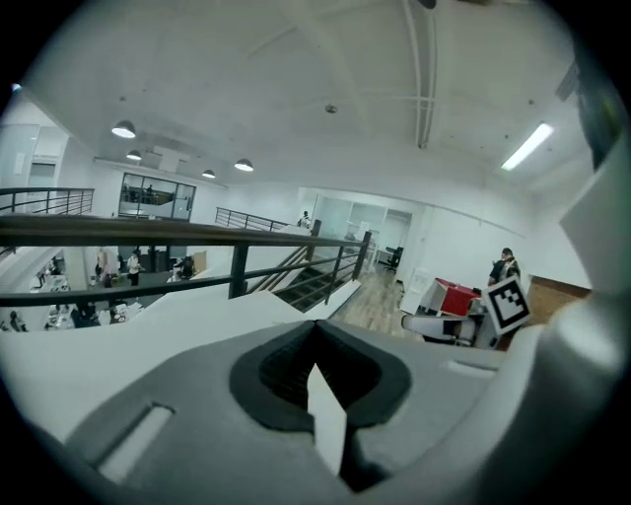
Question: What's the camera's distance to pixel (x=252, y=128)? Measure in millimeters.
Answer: 3226 mm.

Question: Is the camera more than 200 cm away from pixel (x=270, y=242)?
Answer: No.

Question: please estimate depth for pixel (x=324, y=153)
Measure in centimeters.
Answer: 362.9 cm.

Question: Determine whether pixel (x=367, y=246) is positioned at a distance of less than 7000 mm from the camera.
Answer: Yes.

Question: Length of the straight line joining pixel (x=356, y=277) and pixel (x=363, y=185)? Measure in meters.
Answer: 2.201 m.

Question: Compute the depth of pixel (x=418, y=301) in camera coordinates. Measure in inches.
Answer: 92.2 in.

